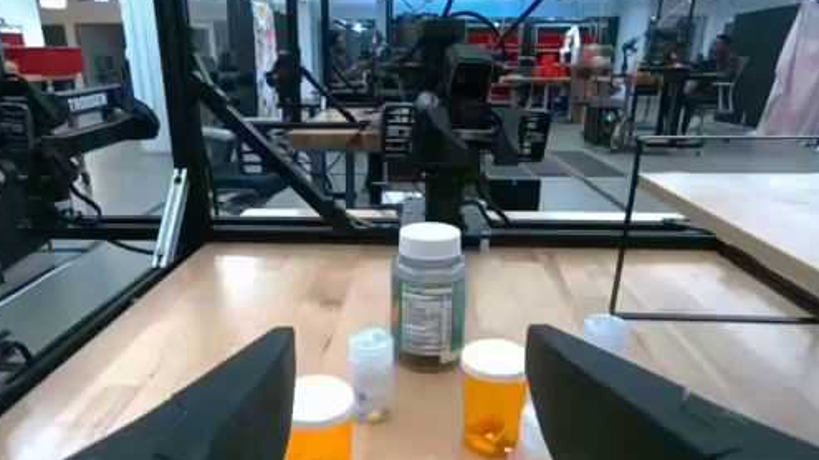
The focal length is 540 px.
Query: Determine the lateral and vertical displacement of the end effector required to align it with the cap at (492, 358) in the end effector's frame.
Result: right by 6.8 cm, then down by 12.3 cm
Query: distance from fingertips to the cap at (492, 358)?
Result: 24.9 cm
